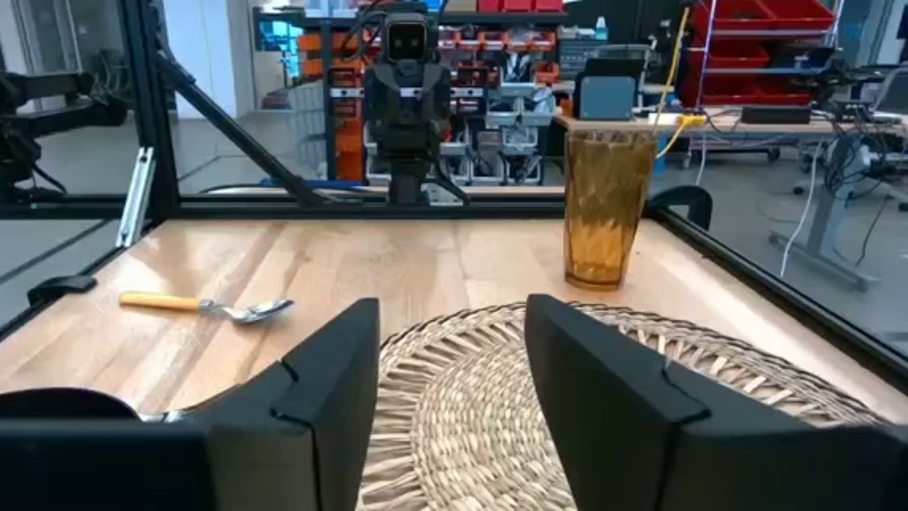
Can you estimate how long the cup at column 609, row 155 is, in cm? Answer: Roughly 16.5 cm at its longest.
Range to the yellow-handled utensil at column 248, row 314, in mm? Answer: It's roughly 476 mm from the lens.
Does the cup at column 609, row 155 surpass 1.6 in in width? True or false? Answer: true
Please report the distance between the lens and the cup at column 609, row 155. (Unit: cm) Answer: Maybe 49.3 cm.
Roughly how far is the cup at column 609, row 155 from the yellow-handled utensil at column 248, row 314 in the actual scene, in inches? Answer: Around 14.7 in.
